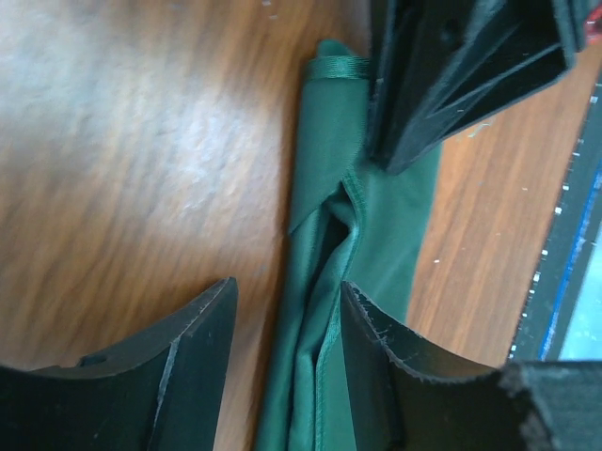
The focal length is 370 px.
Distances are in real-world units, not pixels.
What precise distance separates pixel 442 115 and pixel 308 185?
0.199 feet

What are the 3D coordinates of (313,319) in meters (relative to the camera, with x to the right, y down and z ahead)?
(0.003, 0.041, 0.164)

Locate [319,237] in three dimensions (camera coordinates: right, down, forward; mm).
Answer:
(5, 4, 163)

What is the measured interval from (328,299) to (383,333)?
0.240 ft

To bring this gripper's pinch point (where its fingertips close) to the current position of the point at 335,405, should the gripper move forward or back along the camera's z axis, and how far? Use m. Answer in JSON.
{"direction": "forward", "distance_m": 0.029}

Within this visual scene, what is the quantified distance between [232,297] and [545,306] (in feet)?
1.134

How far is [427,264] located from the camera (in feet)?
0.766

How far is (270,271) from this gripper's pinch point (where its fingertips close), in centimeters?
1.9

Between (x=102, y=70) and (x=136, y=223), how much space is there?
50 mm

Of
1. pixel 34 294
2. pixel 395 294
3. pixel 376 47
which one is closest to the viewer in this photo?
pixel 34 294

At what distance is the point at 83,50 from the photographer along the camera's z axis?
11.0 centimetres

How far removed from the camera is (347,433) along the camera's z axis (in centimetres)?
18.2

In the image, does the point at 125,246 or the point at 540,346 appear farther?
the point at 540,346

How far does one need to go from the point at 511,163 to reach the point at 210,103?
0.783ft

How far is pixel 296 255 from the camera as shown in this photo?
0.160 meters

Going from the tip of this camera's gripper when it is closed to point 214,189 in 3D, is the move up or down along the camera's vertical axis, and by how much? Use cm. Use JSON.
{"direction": "up", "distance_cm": 4.0}

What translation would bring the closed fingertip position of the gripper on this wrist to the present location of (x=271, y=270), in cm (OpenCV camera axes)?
(-0.8, -0.6, 1.6)

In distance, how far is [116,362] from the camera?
7.0 cm

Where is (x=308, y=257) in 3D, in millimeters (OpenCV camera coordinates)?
(0, 13, 160)

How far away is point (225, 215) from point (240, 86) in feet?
0.166

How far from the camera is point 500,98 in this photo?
5.83 inches

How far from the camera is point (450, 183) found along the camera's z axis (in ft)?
0.769

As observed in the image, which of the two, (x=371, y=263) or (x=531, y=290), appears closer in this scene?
(x=371, y=263)

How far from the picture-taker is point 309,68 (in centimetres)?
15.2

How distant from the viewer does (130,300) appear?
0.428 feet

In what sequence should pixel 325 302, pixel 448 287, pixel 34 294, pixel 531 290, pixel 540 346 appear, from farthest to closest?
pixel 540 346 > pixel 531 290 > pixel 448 287 > pixel 325 302 > pixel 34 294

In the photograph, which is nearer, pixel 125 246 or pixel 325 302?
pixel 125 246
